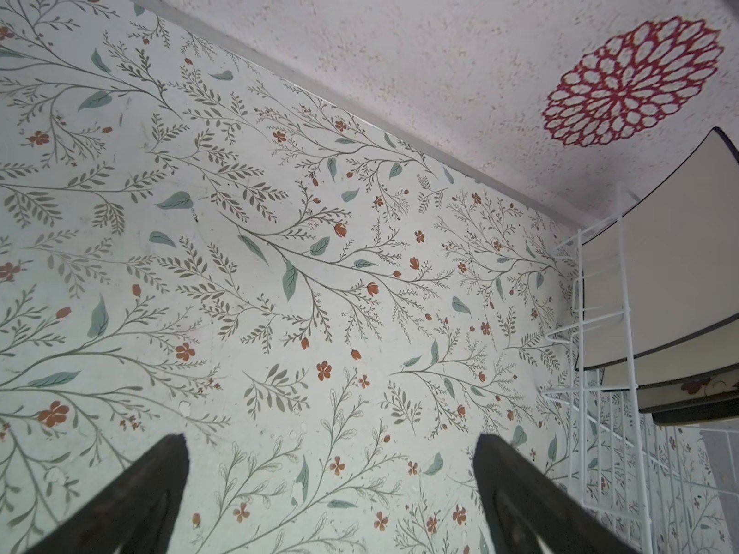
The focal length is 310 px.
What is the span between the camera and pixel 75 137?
249 millimetres

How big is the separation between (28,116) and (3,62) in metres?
0.06

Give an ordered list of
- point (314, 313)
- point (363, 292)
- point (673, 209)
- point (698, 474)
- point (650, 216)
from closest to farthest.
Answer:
point (314, 313)
point (363, 292)
point (673, 209)
point (650, 216)
point (698, 474)

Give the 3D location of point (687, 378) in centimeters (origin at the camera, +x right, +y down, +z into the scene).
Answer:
(32.8, 9.9, 37.0)

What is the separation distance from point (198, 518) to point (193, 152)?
0.31 m

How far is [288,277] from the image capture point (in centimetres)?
31.3

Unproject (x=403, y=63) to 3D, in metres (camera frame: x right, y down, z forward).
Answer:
(0.043, -0.268, 0.423)

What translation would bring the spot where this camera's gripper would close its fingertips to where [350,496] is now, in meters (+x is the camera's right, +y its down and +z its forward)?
(-0.006, 0.136, 0.189)

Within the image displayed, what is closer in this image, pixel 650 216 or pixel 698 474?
pixel 650 216

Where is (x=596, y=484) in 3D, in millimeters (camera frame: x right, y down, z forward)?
(293, 254, 448)

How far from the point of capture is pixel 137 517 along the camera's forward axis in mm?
60

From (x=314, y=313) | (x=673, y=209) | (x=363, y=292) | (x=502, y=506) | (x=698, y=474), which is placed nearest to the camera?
(x=502, y=506)

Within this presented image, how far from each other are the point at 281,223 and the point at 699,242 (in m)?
0.43

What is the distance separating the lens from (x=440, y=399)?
363mm

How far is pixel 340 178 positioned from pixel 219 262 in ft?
0.59

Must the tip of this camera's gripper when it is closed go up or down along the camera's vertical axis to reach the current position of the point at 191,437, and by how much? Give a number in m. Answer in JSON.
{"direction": "down", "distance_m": 0.070}

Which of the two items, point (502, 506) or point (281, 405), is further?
point (281, 405)

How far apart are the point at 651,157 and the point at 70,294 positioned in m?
0.77

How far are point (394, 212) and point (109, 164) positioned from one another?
0.31m

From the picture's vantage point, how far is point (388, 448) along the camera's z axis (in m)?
0.31

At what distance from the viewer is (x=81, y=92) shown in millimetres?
261

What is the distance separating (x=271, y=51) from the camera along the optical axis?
40.3cm

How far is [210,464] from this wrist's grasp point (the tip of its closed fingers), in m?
0.20

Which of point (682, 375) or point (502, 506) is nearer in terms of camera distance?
point (502, 506)

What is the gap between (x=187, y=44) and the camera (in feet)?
1.09

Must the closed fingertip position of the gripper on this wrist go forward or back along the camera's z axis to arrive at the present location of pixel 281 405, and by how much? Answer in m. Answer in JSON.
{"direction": "forward", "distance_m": 0.180}

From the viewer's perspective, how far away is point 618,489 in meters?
0.47
